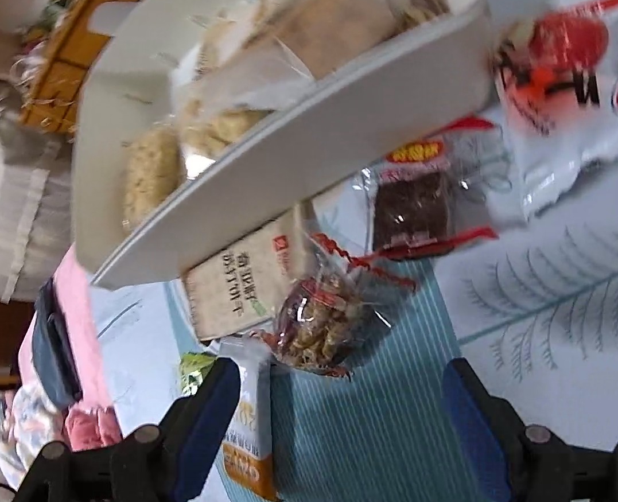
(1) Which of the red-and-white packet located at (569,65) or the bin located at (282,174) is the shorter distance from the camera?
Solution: The red-and-white packet.
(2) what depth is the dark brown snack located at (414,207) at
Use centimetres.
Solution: Approximately 16.0 cm.
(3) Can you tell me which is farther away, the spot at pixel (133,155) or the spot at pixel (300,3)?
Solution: The spot at pixel (133,155).
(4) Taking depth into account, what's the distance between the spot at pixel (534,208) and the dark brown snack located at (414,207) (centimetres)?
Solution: Approximately 5.9 cm.
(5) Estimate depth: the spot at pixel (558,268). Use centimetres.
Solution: Approximately 13.7 cm.
